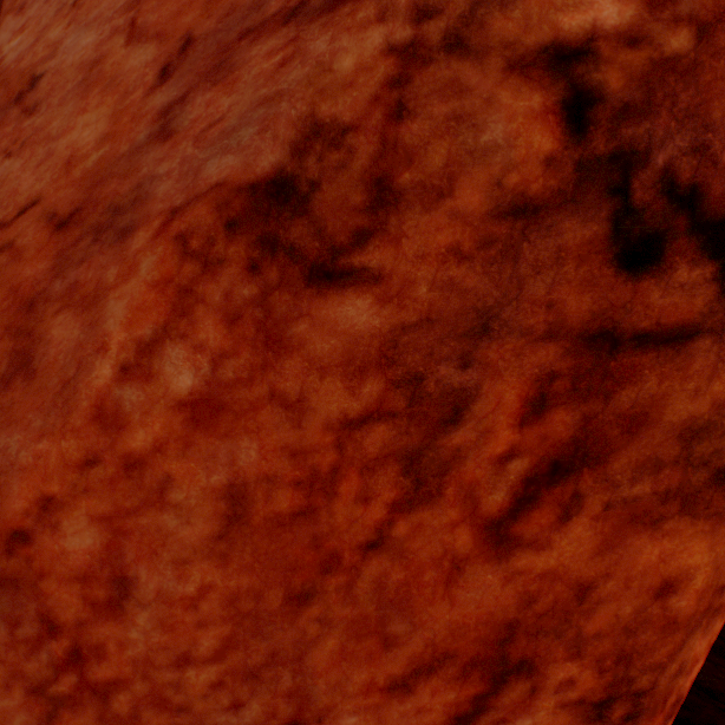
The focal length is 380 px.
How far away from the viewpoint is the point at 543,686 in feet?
5.92

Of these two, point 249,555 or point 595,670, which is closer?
point 249,555

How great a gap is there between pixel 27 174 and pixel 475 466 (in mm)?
3237

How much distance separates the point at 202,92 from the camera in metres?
1.86

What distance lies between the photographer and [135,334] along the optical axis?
1.63 metres

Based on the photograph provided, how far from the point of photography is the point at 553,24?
1.43m

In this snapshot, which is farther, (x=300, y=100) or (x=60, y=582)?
(x=60, y=582)

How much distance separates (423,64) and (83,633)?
279 centimetres

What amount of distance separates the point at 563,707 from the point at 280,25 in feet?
11.5

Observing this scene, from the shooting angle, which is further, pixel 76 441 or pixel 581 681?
pixel 581 681

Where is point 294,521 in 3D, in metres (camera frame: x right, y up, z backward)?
(-0.29, -0.67, -1.59)

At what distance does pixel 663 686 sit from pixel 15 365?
3602 mm

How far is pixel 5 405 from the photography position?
1.82 m

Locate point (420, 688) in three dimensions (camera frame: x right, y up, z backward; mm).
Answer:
(273, -1527, -1766)

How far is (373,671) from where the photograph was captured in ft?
5.67

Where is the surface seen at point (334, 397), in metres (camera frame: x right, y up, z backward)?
(-0.11, -0.14, -1.53)

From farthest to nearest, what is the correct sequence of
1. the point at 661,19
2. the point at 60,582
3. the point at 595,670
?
the point at 595,670, the point at 60,582, the point at 661,19

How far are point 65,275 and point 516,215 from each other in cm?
215

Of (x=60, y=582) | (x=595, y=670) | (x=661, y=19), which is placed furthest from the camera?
(x=595, y=670)

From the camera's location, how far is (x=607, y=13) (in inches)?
56.1

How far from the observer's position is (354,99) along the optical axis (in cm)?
151

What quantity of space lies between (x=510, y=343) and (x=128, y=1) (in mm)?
3370

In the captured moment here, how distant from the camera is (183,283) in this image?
160cm
